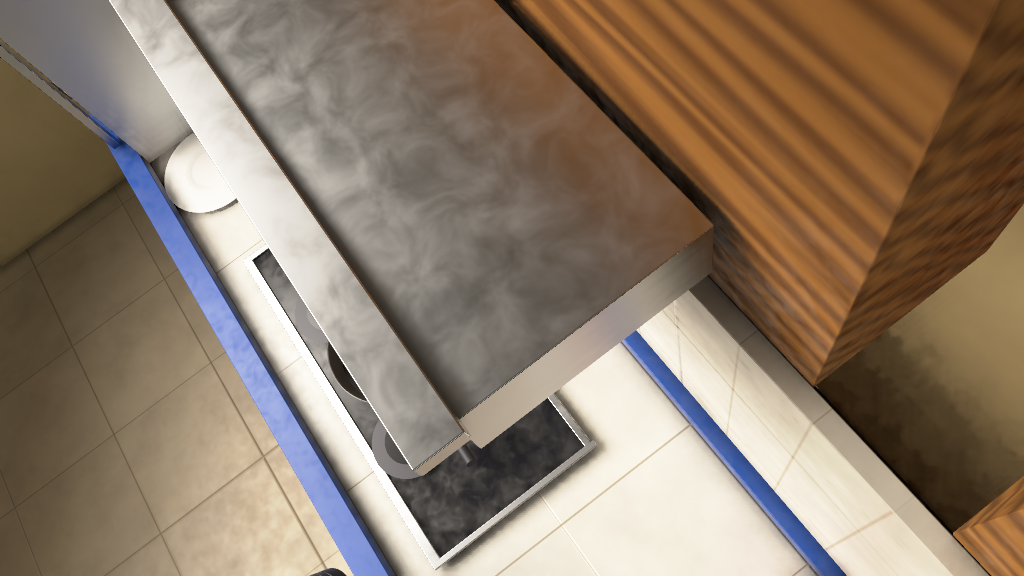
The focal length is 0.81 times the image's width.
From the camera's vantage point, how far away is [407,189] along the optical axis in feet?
2.947

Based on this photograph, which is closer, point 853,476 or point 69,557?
point 853,476

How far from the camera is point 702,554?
1.441 m

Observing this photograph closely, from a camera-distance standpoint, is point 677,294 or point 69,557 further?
point 69,557

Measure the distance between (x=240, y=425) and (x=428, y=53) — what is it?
2061 mm

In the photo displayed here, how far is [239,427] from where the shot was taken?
2721 millimetres

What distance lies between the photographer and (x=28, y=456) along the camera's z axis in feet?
9.334

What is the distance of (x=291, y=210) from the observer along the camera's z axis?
0.895 m

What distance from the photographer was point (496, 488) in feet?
5.061

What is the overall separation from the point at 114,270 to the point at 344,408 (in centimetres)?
182.1

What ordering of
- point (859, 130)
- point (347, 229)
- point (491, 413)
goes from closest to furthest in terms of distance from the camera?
point (859, 130) → point (491, 413) → point (347, 229)

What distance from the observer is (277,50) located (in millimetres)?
1009

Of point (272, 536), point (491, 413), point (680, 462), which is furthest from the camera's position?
point (272, 536)

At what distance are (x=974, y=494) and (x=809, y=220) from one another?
1478 millimetres

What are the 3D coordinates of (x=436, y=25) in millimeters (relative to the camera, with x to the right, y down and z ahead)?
(-88, -306, 972)

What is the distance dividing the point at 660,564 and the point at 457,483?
39.4 centimetres

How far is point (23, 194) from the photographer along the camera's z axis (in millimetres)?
2990

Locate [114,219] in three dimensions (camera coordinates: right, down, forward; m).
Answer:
(-1.498, -0.258, 3.143)

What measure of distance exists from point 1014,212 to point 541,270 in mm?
494

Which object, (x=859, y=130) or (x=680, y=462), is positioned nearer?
(x=859, y=130)

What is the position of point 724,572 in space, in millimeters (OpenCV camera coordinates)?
(363, 486, 1424)

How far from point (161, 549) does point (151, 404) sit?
48.6 cm

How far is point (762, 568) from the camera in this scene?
141.4cm
